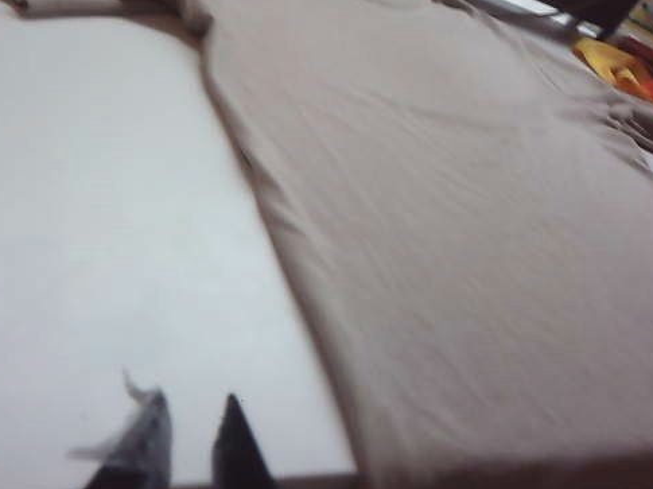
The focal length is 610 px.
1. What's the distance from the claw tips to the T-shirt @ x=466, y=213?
approx. 35.0cm
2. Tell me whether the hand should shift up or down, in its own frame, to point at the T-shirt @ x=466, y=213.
down
